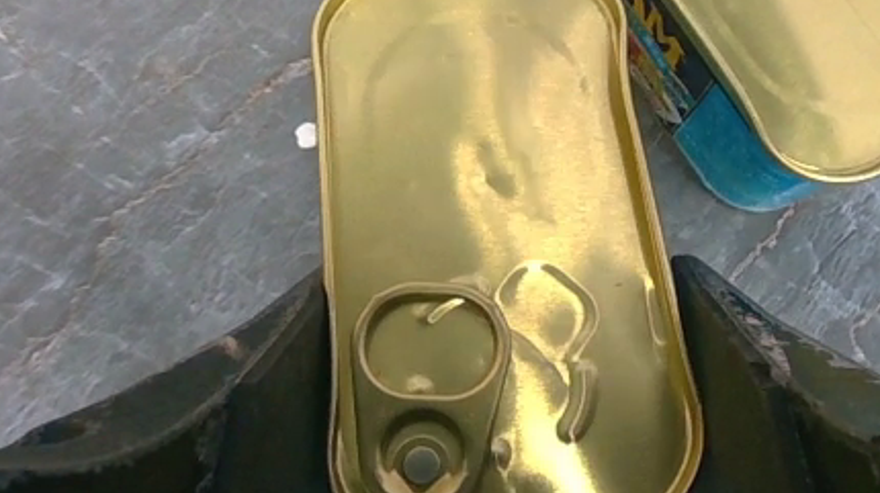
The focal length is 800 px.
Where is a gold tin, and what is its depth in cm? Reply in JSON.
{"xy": [518, 420], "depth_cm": 11.5}
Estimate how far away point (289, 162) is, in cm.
19.0
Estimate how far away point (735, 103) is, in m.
0.147
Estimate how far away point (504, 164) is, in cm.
12.8
